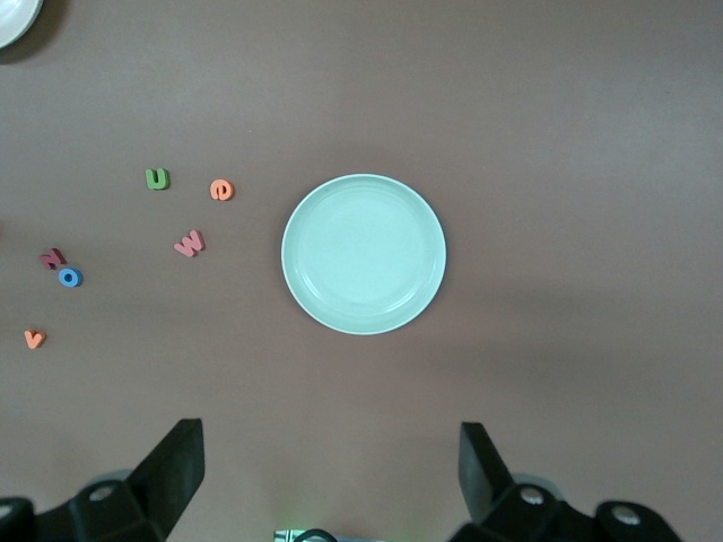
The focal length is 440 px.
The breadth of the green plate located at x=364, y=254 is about 20.0 centimetres.
